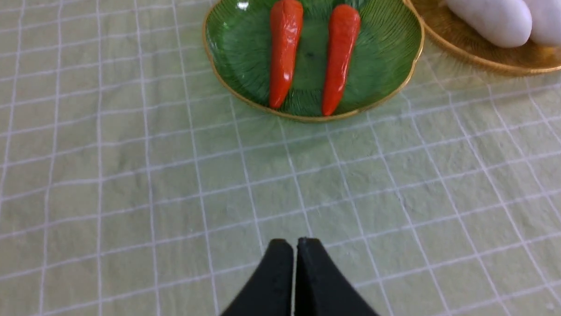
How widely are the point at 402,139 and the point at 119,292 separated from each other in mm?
311

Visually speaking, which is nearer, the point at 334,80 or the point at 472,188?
the point at 472,188

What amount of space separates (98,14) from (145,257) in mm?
336

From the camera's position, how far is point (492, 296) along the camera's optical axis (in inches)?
14.10

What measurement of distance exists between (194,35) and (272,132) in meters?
0.175

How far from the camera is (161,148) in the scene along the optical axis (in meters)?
0.436

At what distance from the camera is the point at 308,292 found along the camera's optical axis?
8.9 cm

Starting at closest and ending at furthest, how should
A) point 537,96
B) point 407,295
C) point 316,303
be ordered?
point 316,303 → point 407,295 → point 537,96

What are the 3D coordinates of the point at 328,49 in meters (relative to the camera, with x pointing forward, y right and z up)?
(0.484, 0.055, 0.124)

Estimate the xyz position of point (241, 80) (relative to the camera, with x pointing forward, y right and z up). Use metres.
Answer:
(0.479, -0.045, 0.089)

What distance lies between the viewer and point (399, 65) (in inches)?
18.87

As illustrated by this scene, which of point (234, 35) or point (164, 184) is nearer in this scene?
point (164, 184)

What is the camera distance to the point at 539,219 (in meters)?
0.398

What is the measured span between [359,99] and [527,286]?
0.242 m

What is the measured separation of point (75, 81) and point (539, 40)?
1.784 ft

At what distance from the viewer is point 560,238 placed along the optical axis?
38.8 cm

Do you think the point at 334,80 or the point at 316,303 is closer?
the point at 316,303

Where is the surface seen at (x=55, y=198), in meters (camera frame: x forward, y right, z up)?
(0.404, -0.215, -0.039)

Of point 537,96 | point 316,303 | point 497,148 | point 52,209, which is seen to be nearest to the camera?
point 316,303

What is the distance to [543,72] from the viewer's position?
46.5cm

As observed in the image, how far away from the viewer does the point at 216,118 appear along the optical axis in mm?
458

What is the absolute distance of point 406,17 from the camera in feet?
1.626

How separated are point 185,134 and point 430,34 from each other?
316 millimetres
